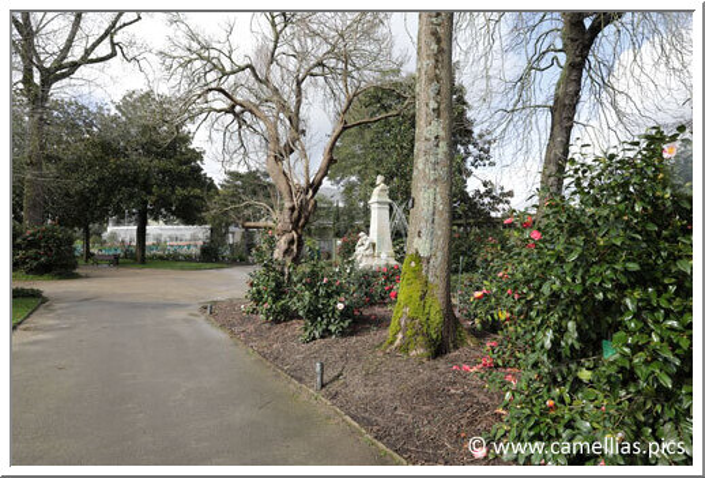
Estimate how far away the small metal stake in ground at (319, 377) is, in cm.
412.5
